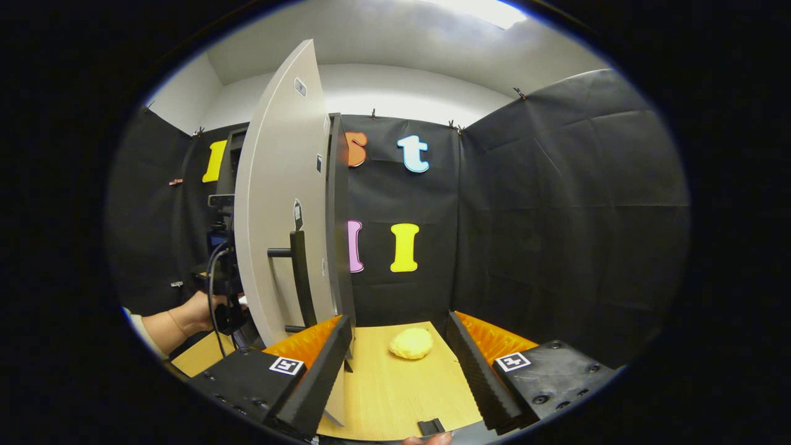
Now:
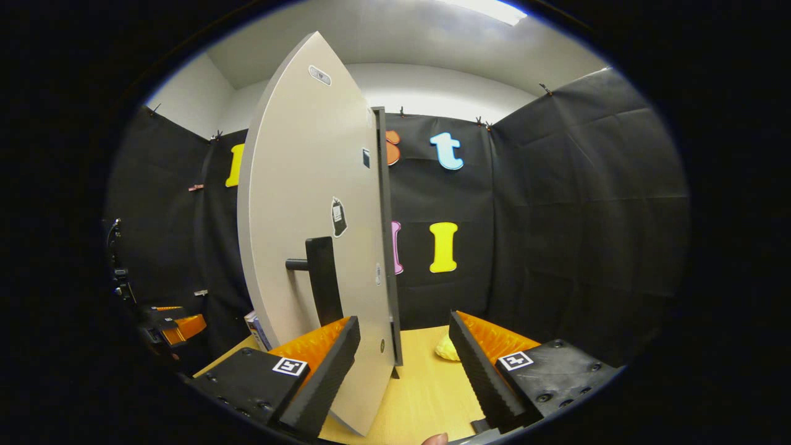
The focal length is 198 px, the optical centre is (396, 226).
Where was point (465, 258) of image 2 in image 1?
[427, 259]
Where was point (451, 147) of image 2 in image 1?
[418, 150]
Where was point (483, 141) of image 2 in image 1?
[453, 144]
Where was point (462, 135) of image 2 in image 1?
[431, 138]
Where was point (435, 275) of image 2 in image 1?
[396, 274]
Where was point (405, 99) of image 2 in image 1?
[378, 101]
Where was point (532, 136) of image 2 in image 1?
[500, 141]
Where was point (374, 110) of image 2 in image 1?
[330, 116]
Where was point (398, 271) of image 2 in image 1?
[357, 268]
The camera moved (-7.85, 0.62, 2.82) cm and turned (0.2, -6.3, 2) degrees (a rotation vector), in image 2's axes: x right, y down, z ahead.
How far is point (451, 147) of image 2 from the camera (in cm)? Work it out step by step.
Same point in image 1: (418, 150)
Lens distortion: too large to triangulate
Depth by eye ≈ 93.8 cm
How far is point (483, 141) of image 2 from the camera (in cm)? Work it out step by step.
Same point in image 1: (453, 144)
Lens distortion: too large to triangulate
Depth by eye ≈ 97.0 cm
